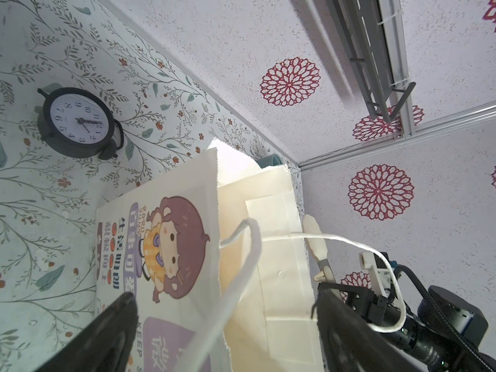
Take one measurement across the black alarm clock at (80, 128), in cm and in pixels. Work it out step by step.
Physical size ≈ 9.4 cm
Endpoints: (80, 89), (80, 157)
Size in the image = 157 - 89 = 68 px
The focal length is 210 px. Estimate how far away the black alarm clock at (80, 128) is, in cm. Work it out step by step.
Depth = focal length · physical size / size in the image = 210 · 9.4 / 68 = 29.0 cm
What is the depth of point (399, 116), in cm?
69.6
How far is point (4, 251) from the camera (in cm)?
24.1
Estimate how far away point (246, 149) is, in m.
0.673
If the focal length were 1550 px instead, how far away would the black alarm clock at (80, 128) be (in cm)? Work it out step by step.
Depth = focal length · physical size / size in the image = 1550 · 9.4 / 68 = 214.3 cm
